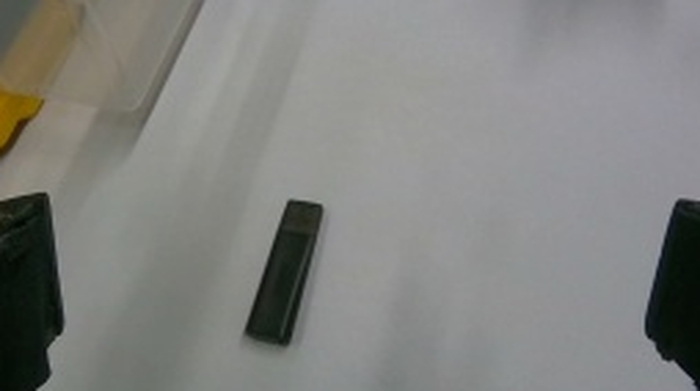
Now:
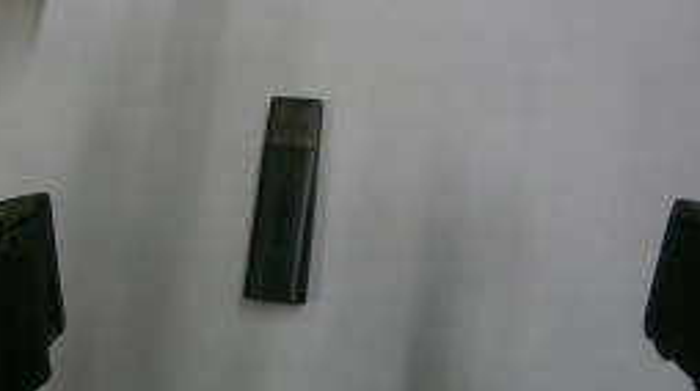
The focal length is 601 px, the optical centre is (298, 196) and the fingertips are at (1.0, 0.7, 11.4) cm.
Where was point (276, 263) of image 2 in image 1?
[273, 308]
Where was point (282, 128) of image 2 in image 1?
[292, 220]
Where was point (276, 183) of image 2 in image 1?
[282, 255]
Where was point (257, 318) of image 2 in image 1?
[252, 354]
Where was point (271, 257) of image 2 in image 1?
[269, 304]
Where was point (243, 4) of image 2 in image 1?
[279, 142]
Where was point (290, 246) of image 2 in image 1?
[285, 298]
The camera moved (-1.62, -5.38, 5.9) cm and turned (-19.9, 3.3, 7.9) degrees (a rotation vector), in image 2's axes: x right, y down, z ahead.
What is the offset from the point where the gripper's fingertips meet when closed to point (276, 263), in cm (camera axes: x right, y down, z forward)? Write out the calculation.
Same point in image 1: (273, 308)
Lens distortion: small
Corrected for the turn = (273, 308) rotated by (19.9, -3.3, -7.9) degrees = (239, 103)
Parallax in y = 103 - 263 = -160 px
Pixels from centre = 103 - 196 = -93 px
Depth = (focal length × move down - pixels from centre × move ahead) / parallax = (601 × (-5.38) - (-93) × 5.9) / (-160) = (-3233.38 - (-548.7)) / (-160) = -2684.68 / (-160) = 16.8 cm
Right of the camera = (x - centre x) × depth / focal length = (276 - 298) × 16.8 / 601 = -0.6 cm
Down from the camera = (y - centre y) × depth / focal length = (263 - 196) × 16.8 / 601 = 1.9 cm
From the fingertips = (right, down, depth) - fingertips = (-0.6, 1.9, 16.8) - (1.0, 0.7, 11.4) = (-1.6, 1.2, 5.4) cm
Is that point where the fingertips would close? no
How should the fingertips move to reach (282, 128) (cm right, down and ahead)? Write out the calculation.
Same point in image 1: (292, 220)
Lens distortion: small
Corrected for the turn = (292, 220) rotated by (19.9, -3.3, -7.9) degrees = (244, 9)
Parallax in y = 9 - 128 = -119 px
Pixels from centre = 9 - 196 = -187 px
Depth = (focal length × move down - pixels from centre × move ahead) / parallax = (601 × (-5.38) - (-187) × 5.9) / (-119) = (-3233.38 - (-1103.3)) / (-119) = -2130.08 / (-119) = 17.9 cm
Right of the camera = (x - centre x) × depth / focal length = (282 - 298) × 17.9 / 601 = -0.5 cm
Down from the camera = (y - centre y) × depth / focal length = (128 - 196) × 17.9 / 601 = -2.0 cm
From the fingertips = (right, down, depth) - fingertips = (-0.5, -2.0, 17.9) - (1.0, 0.7, 11.4) = (-1.5, -2.7, 6.5) cm
Is that point where the fingertips would close? no
